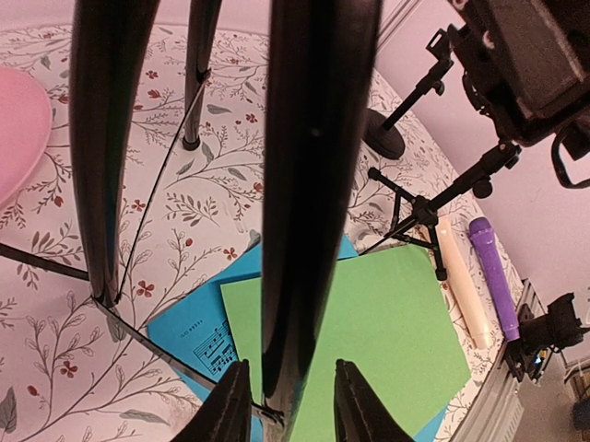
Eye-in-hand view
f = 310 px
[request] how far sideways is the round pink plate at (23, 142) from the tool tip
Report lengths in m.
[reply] left 0.247
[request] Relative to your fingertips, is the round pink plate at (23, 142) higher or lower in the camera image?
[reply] higher
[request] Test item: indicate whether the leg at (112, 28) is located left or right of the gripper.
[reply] left
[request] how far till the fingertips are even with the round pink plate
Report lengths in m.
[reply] 0.154
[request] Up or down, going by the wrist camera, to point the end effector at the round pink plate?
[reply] up
